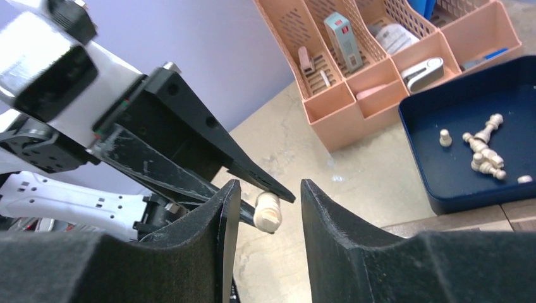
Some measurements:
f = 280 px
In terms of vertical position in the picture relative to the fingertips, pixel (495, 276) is further down.
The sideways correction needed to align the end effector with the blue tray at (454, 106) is 293 mm right.
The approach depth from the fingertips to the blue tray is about 253 mm.
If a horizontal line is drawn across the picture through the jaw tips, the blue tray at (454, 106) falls above it.
